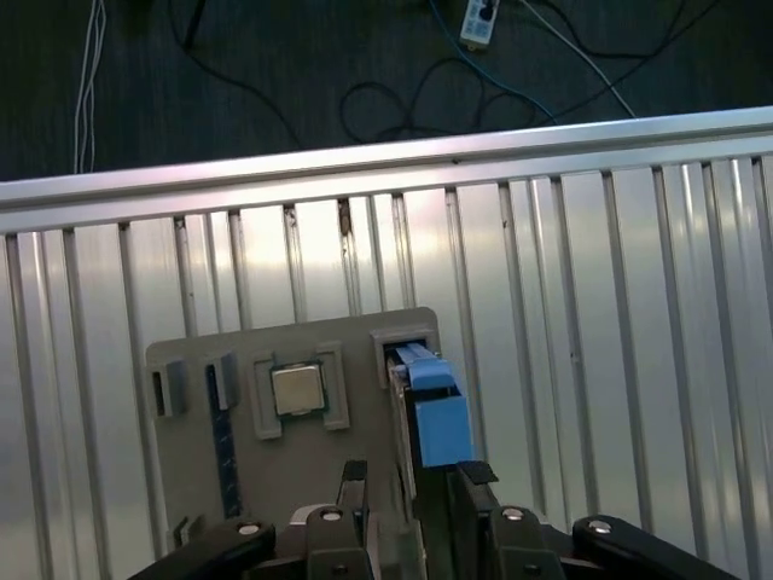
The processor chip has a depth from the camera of 325 mm.
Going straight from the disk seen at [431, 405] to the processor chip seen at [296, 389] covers 157 mm.
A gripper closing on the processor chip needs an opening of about 34 mm.
